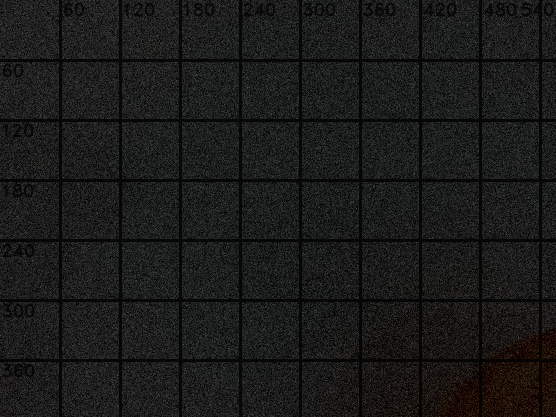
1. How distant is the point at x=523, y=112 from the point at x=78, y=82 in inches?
9.1 in
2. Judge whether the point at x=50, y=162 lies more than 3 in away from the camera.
Yes
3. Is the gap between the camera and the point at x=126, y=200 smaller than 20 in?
Yes
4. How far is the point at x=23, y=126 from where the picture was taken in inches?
6.7 in
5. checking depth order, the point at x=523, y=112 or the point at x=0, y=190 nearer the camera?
The point at x=0, y=190
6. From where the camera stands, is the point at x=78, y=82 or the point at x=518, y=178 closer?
The point at x=78, y=82
